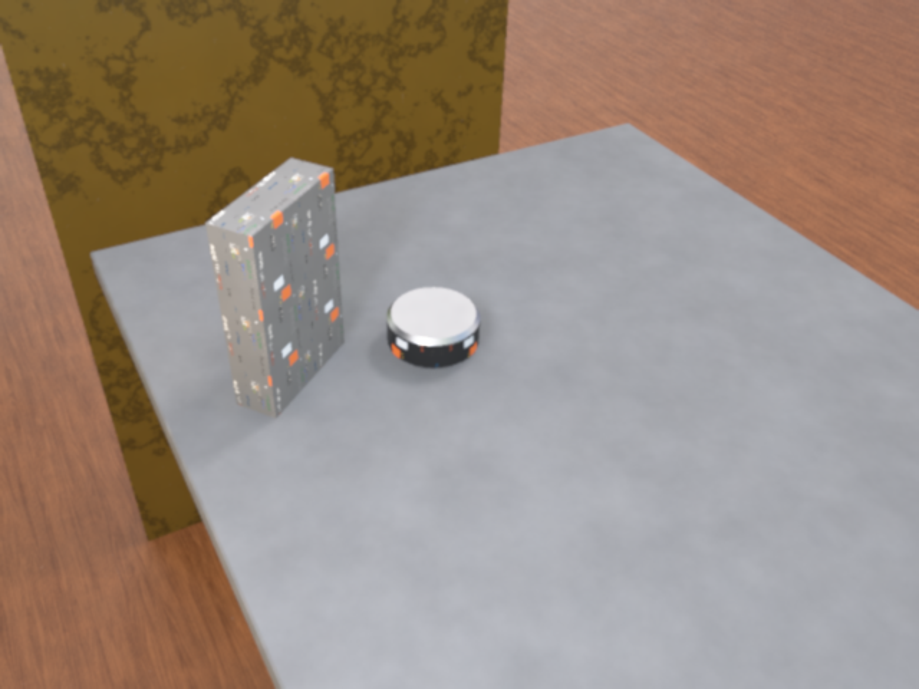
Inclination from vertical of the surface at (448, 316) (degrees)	90
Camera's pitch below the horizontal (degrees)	39
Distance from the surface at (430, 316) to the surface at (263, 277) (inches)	7.3
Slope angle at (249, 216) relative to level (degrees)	0
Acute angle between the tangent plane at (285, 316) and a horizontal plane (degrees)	90
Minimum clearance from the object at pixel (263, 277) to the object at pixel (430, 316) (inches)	1.6
